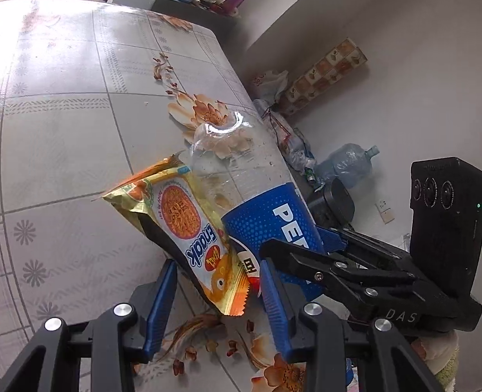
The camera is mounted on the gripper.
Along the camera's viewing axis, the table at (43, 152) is 11.8 cm out.
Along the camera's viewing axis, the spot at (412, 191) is 16.7 cm out.
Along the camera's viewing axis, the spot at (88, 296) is 10.4 cm out.
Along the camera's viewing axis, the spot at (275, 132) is 134.8 cm out.
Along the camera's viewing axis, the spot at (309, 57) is 144.9 cm out.
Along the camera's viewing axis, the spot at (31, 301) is 8.0 cm out.
